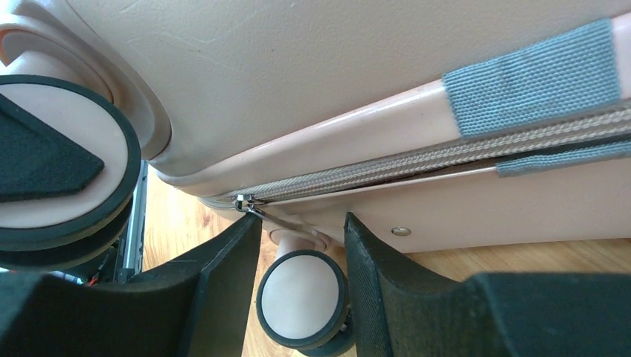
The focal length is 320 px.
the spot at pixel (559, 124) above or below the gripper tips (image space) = above
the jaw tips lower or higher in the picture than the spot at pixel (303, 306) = higher
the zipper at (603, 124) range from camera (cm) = 7.6
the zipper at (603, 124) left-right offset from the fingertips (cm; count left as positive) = -7.6
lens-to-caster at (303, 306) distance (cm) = 17.5
